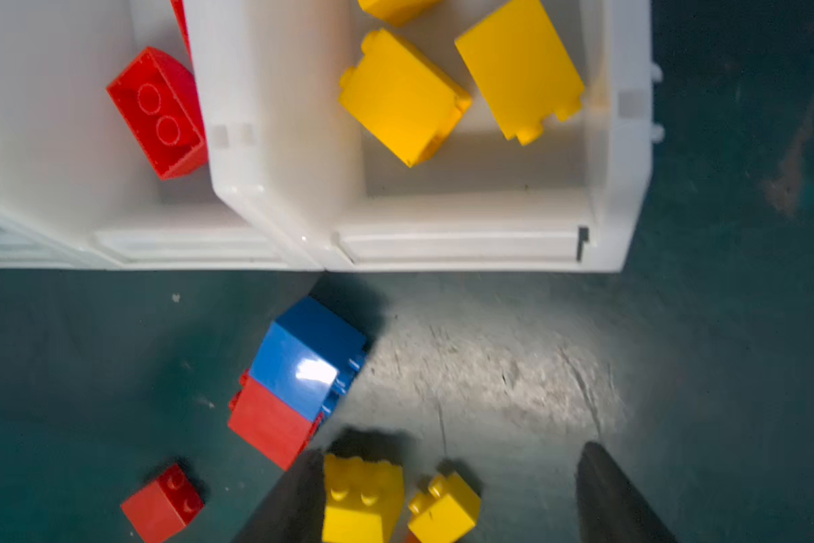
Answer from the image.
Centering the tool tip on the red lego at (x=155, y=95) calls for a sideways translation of 130 mm left.
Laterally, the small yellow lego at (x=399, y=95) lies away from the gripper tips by 12 mm left.
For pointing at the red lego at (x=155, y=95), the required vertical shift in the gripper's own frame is up.
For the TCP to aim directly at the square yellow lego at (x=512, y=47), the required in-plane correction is 28 mm right and 66 mm up.
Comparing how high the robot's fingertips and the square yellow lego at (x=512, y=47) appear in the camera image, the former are lower.
